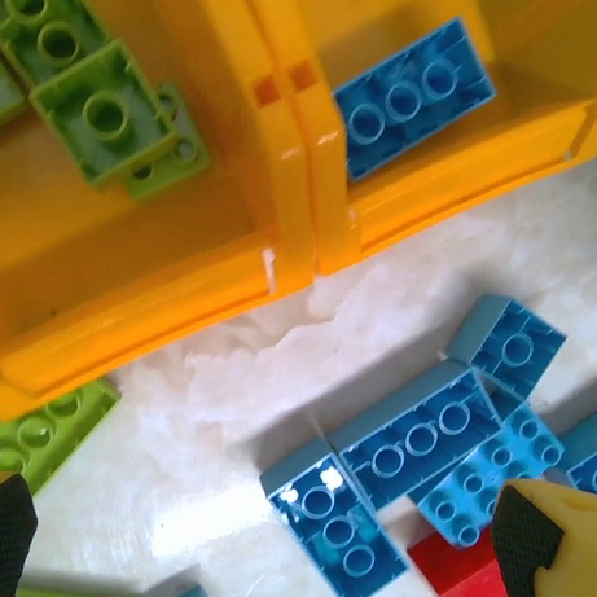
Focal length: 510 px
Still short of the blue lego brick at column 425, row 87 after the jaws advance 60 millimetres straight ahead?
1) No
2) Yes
2) Yes
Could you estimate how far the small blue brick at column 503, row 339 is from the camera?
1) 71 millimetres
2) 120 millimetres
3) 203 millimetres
3) 203 millimetres
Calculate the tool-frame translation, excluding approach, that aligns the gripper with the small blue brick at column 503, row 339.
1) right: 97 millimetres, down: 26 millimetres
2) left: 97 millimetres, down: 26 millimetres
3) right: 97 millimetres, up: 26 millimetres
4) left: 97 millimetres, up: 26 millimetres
1) right: 97 millimetres, down: 26 millimetres
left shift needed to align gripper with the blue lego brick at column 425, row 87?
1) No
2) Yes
1) No
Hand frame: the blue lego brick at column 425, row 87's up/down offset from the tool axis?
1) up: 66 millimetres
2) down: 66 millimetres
1) up: 66 millimetres
